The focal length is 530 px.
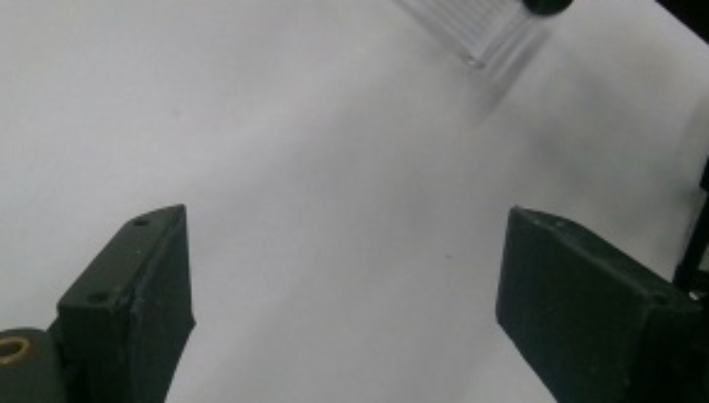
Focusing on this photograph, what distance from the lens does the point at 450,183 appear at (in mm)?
281

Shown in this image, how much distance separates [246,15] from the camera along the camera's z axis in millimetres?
277

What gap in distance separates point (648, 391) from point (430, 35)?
286mm

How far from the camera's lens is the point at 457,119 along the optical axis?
1.011 ft

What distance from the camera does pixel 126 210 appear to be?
0.647 ft

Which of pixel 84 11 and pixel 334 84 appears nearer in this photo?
pixel 84 11

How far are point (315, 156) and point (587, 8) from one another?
291mm

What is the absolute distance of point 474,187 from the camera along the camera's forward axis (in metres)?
0.29

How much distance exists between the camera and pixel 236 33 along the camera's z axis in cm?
26.9

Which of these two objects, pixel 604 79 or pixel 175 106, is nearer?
pixel 175 106

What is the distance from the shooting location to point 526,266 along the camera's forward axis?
108mm

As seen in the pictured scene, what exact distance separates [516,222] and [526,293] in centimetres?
1.5

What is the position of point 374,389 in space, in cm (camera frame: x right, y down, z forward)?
(0.7, 7.4, 20.7)

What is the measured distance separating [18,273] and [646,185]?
0.35m

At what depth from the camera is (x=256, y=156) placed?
0.24m

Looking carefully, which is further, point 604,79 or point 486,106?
point 604,79

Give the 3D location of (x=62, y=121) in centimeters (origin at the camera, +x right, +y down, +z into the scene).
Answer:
(-11.7, -3.2, 20.4)

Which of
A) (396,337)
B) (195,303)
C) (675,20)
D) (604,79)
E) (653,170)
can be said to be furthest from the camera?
(675,20)

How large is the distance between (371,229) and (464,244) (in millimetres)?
50

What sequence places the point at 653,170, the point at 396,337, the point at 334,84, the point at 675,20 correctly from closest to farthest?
1. the point at 396,337
2. the point at 334,84
3. the point at 653,170
4. the point at 675,20

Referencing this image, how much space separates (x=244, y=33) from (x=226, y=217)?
0.11 meters

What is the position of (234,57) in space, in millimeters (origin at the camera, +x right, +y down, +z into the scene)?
(-59, -70, 259)

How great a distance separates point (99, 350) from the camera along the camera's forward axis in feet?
0.22
